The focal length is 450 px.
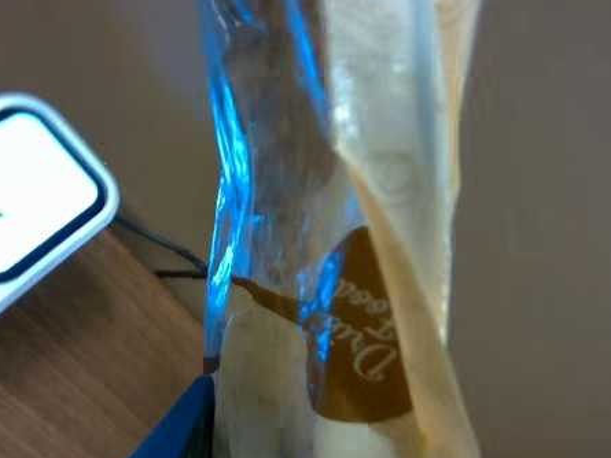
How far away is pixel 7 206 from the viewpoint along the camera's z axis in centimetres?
21.7

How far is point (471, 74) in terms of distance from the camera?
24.5 cm

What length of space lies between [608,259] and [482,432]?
0.654 feet

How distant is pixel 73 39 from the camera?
280 mm

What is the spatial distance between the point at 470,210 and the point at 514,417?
0.674ft

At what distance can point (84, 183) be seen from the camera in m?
0.248

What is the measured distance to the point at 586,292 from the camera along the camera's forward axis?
302 millimetres

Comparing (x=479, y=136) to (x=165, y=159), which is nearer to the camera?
(x=479, y=136)

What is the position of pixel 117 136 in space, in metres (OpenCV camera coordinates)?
(-0.136, -0.067, 0.312)

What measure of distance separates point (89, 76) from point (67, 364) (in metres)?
0.193

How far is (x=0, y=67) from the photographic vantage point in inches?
11.81

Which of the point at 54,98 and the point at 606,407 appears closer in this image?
the point at 54,98

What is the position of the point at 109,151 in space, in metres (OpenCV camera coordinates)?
(-0.145, -0.057, 0.320)

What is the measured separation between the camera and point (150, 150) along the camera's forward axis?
12.30 inches

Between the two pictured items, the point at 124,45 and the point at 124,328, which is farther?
the point at 124,328

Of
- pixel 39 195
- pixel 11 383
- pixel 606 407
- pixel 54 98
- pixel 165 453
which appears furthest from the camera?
pixel 606 407

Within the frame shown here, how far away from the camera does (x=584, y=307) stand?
0.309m

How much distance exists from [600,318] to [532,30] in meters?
0.199

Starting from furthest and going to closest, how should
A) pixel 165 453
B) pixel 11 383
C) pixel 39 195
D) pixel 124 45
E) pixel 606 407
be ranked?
pixel 606 407 > pixel 124 45 > pixel 11 383 > pixel 39 195 > pixel 165 453

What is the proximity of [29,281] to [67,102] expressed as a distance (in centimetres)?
14.9

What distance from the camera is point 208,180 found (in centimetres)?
31.7

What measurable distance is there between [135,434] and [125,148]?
202 mm

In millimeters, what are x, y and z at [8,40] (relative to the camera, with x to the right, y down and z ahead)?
(-201, -128, 288)
